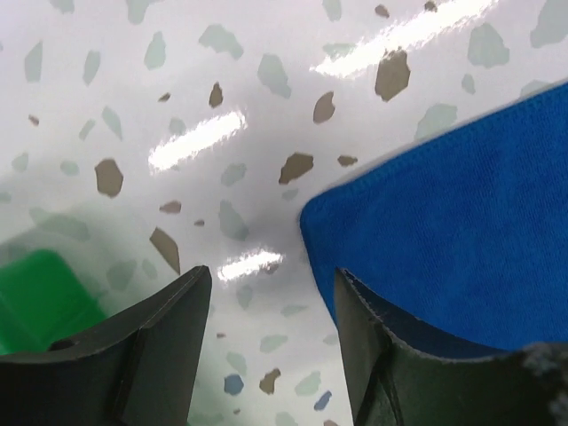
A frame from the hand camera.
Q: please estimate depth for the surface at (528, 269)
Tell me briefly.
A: Around 0.17 metres.
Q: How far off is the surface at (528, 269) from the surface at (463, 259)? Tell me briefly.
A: That's roughly 0.03 metres.
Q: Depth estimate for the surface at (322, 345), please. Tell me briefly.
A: Depth: 0.19 metres.
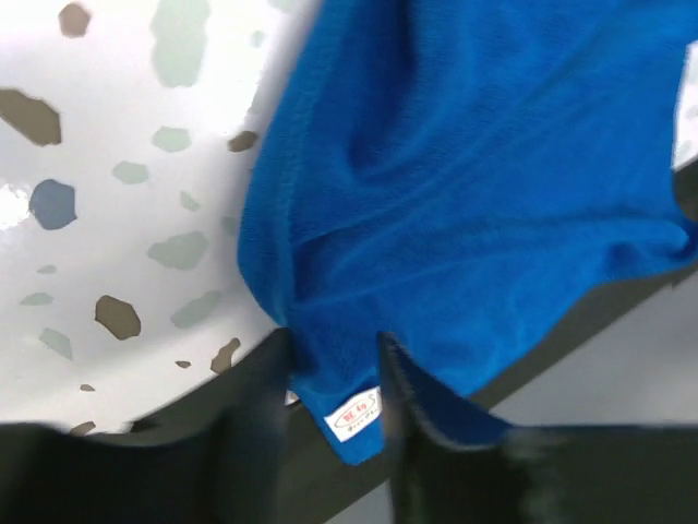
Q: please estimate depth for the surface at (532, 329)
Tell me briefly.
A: Around 0.27 metres.
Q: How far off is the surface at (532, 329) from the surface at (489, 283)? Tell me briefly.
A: That's roughly 0.06 metres.
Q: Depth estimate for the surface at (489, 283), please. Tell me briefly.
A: Depth: 0.23 metres.
